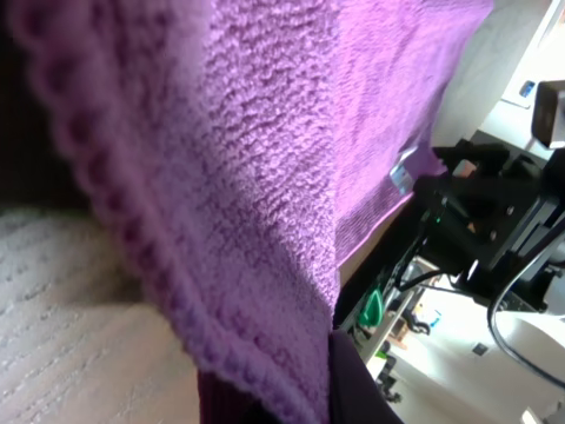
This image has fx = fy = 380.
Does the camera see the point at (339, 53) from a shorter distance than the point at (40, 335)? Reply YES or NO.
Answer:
NO.
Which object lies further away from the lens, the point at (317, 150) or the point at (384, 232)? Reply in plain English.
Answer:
I think the point at (384, 232).
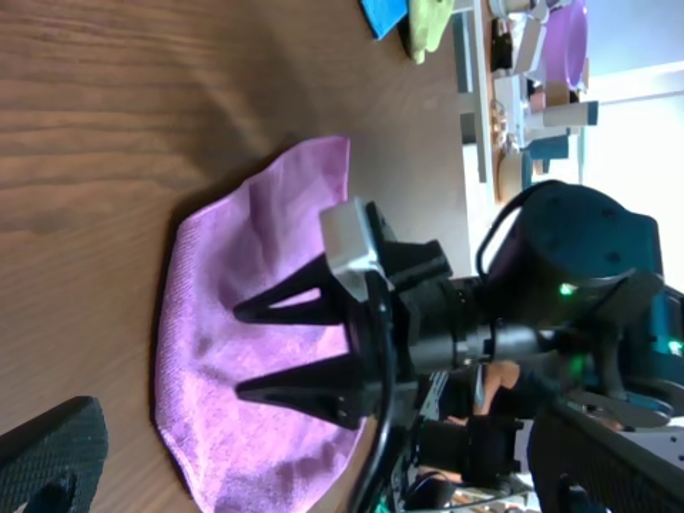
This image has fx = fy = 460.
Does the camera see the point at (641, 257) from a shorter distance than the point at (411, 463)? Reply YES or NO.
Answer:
YES.
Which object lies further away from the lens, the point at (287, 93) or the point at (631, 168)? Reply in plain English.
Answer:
I think the point at (631, 168).
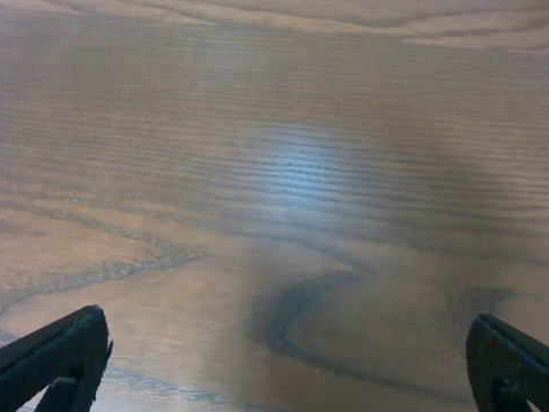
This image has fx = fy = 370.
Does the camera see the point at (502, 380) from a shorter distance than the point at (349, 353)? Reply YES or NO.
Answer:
YES.
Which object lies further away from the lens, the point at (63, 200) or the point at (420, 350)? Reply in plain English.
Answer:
I think the point at (63, 200).
